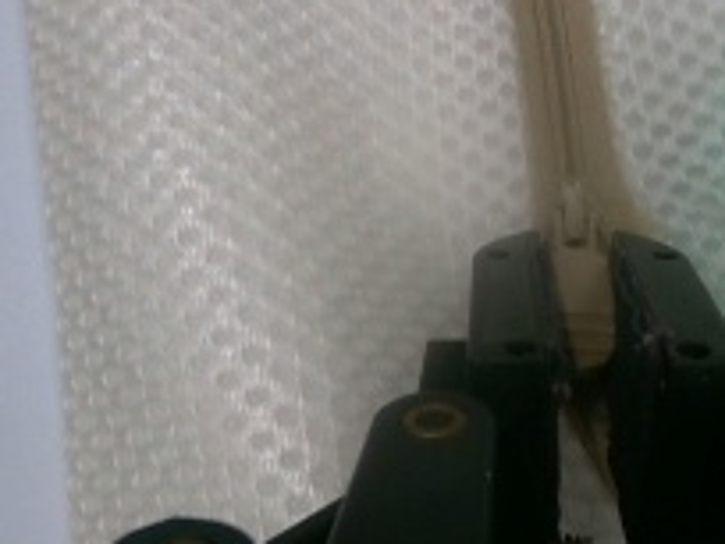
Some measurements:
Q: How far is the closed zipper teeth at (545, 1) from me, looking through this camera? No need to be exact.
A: 109 millimeters
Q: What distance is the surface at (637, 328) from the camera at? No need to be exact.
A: 77 millimeters
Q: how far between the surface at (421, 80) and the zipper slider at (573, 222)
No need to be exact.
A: 42 millimeters
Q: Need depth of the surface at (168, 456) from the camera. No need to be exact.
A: 117 millimeters
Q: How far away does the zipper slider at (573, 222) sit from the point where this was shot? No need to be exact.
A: 97 millimeters
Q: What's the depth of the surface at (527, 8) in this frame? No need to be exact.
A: 110 millimeters
